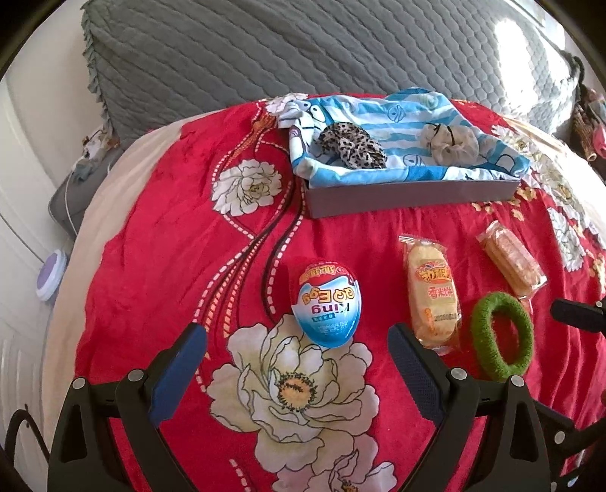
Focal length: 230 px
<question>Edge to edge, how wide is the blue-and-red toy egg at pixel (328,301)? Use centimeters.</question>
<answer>My estimate is 4.4 centimeters.</answer>
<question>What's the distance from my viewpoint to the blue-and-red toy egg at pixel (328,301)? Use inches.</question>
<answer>It's roughly 5.8 inches from the lens.</answer>
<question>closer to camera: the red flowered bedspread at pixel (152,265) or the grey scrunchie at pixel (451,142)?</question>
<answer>The red flowered bedspread is in front.</answer>
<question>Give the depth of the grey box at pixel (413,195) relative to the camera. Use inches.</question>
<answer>Estimated at 8.2 inches.</answer>
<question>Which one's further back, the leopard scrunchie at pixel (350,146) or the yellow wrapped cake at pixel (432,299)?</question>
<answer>It would be the leopard scrunchie.</answer>
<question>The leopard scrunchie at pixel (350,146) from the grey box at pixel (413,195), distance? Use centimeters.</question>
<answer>It comes to 8.9 centimeters.</answer>
